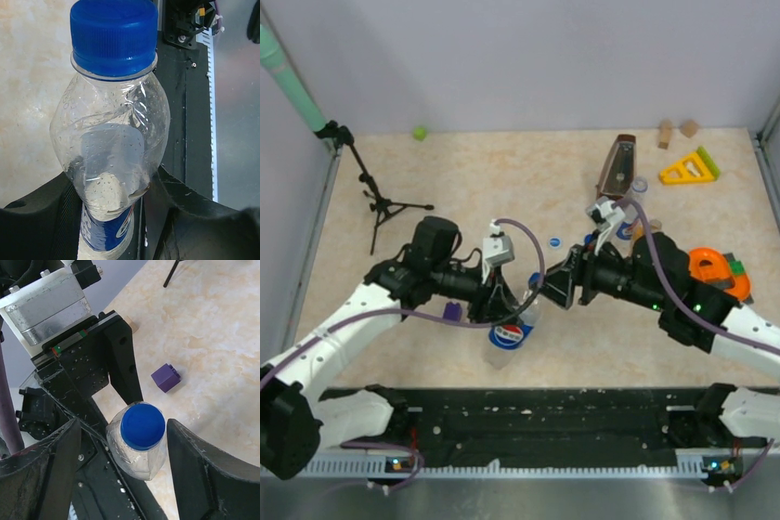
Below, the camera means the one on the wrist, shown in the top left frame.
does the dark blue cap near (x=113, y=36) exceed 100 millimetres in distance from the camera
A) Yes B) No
B) No
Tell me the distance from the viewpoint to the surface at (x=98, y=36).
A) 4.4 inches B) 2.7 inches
B) 2.7 inches
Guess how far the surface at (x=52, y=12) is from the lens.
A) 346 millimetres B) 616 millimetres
A) 346 millimetres
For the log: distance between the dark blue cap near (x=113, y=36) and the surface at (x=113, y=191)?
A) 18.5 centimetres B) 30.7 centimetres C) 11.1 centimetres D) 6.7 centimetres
D) 6.7 centimetres
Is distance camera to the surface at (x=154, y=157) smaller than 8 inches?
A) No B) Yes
B) Yes
